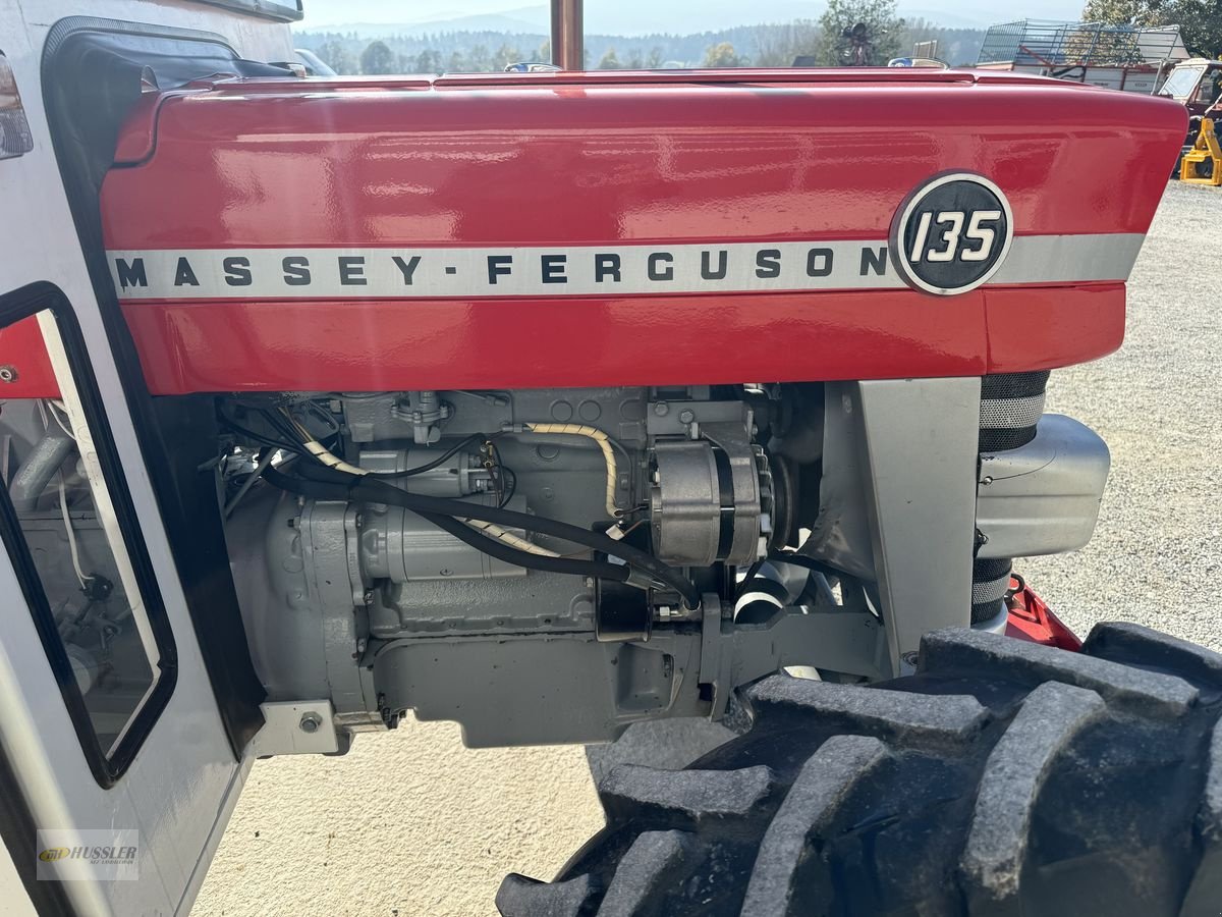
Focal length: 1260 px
Input: what length is the engine
Output: 2.3 feet.
Input: Before I do anything, I need to know how wide the round badge is.
Output: 0.5 feet.
Input: how big is the red tractor hood lengthwise
Output: 3.5 feet.
Input: In this picture, how far from the camera is the engine?
Output: 4.8 feet.
